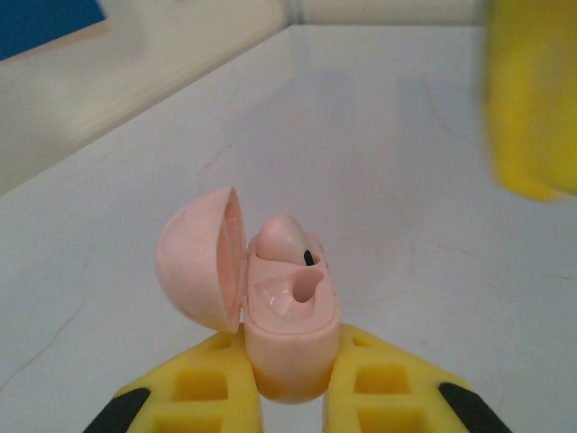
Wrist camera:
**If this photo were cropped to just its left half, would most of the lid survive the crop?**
Yes

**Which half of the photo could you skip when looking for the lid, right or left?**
Right

